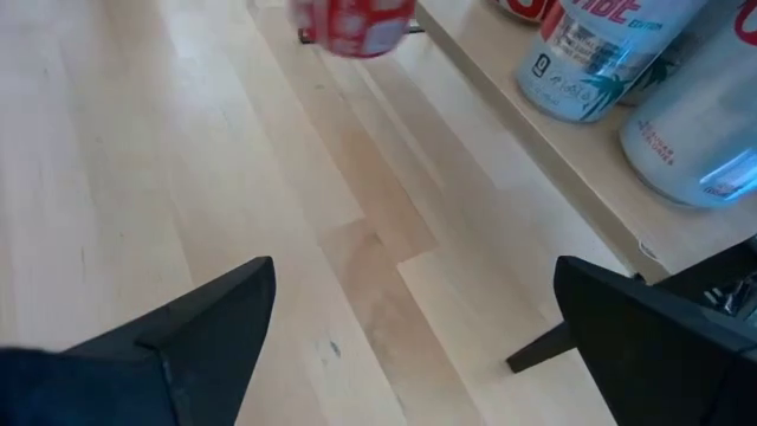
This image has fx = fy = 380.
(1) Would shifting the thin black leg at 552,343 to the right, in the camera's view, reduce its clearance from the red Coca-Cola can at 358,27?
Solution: no
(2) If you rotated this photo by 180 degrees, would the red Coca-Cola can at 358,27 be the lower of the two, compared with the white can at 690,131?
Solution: yes
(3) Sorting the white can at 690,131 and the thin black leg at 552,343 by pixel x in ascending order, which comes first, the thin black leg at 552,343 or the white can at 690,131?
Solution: the thin black leg
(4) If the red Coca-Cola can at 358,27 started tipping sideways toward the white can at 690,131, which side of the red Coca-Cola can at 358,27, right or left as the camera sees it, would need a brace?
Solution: right
